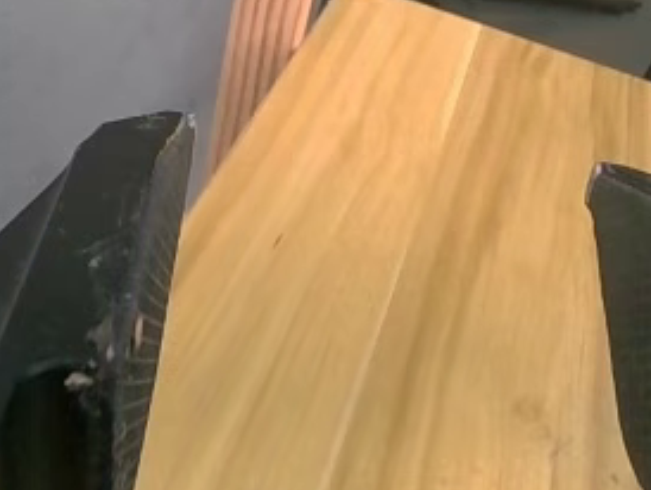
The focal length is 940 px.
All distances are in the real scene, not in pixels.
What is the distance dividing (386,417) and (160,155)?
0.999 ft

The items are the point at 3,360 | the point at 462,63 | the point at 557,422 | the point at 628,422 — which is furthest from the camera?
the point at 462,63

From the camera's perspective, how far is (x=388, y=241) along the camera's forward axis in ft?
1.457

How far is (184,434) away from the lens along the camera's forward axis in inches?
14.26

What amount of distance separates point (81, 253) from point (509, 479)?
1.026 ft

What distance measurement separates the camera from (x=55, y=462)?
6.7cm

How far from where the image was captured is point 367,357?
0.396m

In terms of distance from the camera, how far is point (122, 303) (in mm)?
68

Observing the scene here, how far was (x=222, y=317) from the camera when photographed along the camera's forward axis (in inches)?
15.84

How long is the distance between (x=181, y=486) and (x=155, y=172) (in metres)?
0.284

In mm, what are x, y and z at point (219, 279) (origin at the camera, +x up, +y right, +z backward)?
(-14, -46, -417)

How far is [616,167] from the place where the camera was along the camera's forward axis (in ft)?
0.335

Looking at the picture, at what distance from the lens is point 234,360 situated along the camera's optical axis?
389 mm

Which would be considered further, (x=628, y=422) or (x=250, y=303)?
(x=250, y=303)

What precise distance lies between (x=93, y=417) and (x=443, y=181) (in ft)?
1.382

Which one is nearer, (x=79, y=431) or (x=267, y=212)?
(x=79, y=431)

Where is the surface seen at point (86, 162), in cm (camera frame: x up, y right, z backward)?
(0.7, -2.0, -8.0)

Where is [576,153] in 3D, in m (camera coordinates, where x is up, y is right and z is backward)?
(0.049, 0.134, -0.502)

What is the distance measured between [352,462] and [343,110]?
0.217 m

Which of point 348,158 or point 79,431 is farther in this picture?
point 348,158

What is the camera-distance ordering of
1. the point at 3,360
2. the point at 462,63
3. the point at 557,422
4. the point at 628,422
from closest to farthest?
the point at 3,360
the point at 628,422
the point at 557,422
the point at 462,63

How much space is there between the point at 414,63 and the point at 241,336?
0.774ft

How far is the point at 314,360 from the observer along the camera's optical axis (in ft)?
1.289
